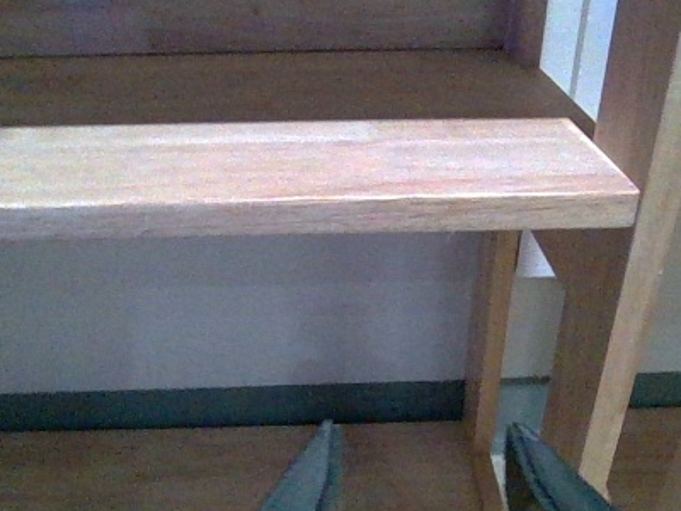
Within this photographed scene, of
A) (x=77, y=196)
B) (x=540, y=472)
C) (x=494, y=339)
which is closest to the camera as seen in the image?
(x=540, y=472)

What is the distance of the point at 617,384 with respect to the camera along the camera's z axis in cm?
33.9

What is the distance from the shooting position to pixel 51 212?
0.301 m

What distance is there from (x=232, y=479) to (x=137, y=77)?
1.350 feet

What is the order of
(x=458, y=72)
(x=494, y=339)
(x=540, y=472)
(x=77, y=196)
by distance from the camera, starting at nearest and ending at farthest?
1. (x=540, y=472)
2. (x=77, y=196)
3. (x=458, y=72)
4. (x=494, y=339)

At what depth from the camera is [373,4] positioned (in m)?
0.542

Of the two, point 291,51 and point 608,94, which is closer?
point 608,94

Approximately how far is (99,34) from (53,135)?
19.6 centimetres

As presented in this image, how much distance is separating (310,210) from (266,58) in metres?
0.274

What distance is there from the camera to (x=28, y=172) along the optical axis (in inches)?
13.26

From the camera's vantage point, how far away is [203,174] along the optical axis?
12.86 inches

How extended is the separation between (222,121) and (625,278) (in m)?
0.237

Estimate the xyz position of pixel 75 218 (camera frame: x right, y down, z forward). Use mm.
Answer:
(-116, -16, 302)

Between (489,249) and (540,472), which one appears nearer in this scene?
(540,472)

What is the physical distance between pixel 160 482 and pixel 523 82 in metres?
0.521

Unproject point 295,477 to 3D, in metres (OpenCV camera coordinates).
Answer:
(-0.006, 0.028, 0.083)

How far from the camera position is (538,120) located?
390 mm

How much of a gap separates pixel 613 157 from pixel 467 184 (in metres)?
0.079

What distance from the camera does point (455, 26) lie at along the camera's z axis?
55.0 centimetres

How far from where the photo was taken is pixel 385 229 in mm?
305

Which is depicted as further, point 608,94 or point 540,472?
point 608,94

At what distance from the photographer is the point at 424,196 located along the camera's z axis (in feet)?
0.979

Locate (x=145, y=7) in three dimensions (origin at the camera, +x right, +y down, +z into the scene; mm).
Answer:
(-151, -192, 540)
